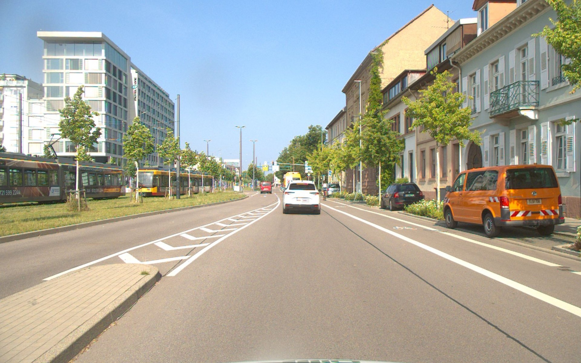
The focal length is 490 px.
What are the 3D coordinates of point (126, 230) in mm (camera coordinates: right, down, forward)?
(-5568, 1623, 16152)

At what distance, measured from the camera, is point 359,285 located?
754cm

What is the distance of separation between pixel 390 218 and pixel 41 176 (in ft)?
84.3

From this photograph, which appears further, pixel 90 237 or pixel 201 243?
pixel 90 237

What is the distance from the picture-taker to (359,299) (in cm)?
659

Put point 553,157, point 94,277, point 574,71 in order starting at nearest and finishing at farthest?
point 94,277 → point 574,71 → point 553,157

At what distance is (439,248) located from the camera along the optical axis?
12281 mm

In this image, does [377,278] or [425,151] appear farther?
[425,151]

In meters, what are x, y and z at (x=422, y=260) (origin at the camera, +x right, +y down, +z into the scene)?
(2.67, 1.64, 10.22)

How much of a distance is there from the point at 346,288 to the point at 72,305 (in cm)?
374

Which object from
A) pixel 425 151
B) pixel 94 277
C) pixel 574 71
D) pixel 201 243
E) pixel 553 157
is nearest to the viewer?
pixel 94 277

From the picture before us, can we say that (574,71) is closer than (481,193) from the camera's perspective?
Yes

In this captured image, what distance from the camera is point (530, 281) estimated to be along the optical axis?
811 cm

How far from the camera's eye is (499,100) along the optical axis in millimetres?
24109

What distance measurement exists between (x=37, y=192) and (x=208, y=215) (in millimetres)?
16921

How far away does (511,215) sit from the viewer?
43.1 feet

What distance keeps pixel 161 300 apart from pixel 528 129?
19.7m

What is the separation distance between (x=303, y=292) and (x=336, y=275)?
1.52 meters

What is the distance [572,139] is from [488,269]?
38.1 ft

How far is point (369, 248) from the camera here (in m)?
12.2

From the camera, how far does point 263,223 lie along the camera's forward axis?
20.0m

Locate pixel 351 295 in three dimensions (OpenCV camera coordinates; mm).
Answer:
(799, 1583, 6957)

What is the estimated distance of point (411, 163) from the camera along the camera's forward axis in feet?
131
